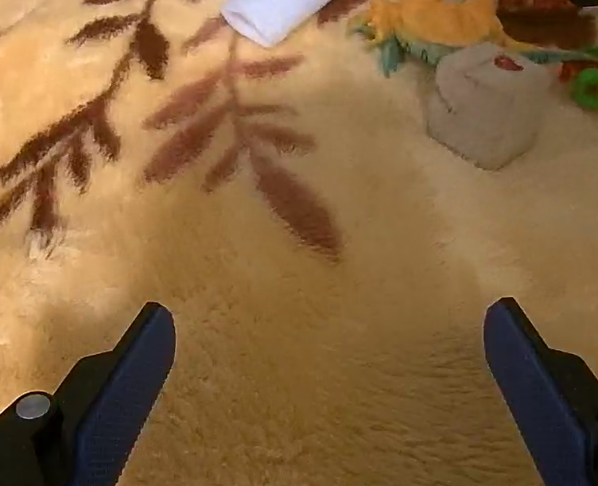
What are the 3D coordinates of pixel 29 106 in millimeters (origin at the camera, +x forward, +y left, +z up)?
(204, 131, 62)

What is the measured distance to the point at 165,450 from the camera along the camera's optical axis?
0.381 ft

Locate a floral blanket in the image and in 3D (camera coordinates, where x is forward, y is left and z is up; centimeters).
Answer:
(248, 303), at (14.1, 1.5, -1.8)

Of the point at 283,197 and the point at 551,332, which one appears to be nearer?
the point at 551,332

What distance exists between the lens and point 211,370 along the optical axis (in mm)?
129

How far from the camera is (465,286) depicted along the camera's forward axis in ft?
0.444

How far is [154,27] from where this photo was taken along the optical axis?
22.8cm

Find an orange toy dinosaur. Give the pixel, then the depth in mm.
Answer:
[440,18], 197 mm

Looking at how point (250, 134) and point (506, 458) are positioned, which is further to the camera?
point (250, 134)

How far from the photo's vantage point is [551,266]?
0.448ft

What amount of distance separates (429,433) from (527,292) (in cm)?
5.1

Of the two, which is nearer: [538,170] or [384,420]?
[384,420]

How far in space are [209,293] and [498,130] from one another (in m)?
0.116

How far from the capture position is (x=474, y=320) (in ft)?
0.421

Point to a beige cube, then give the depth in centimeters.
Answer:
(484,106), 16.5 centimeters

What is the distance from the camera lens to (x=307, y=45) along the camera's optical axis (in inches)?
8.79

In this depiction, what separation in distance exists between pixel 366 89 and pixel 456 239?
92mm

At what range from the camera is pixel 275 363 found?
0.420ft

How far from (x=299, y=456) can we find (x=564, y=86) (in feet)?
0.664

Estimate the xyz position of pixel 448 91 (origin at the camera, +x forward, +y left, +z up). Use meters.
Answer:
(0.171, -0.056, 0.056)
